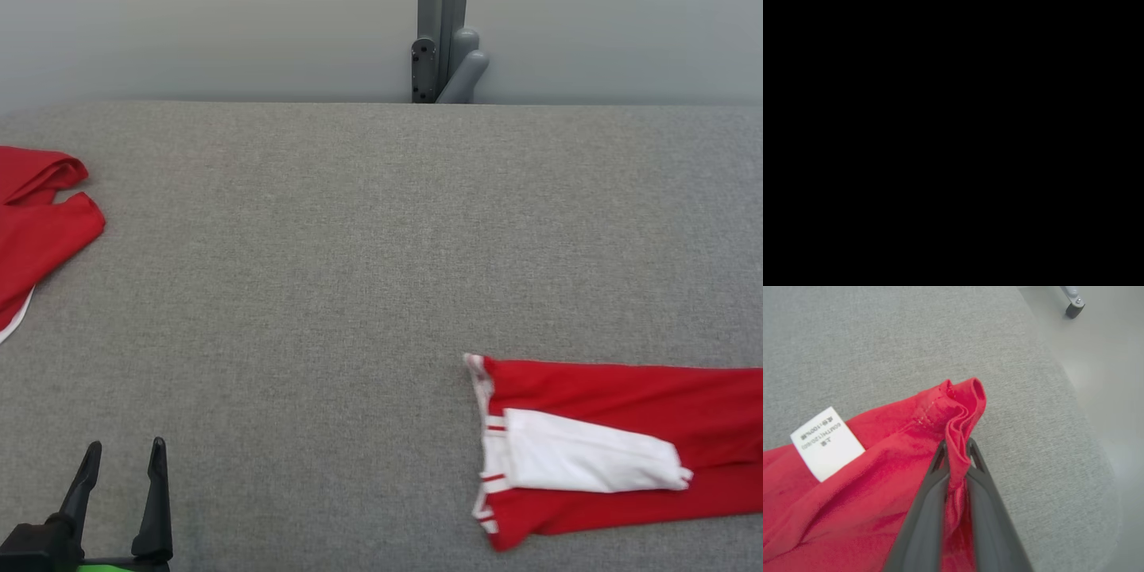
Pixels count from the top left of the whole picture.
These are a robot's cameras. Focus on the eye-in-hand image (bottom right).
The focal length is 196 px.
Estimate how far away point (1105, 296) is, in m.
0.678
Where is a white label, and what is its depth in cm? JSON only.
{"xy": [828, 443], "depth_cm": 15.2}
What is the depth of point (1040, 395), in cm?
18.4
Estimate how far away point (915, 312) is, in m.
0.205
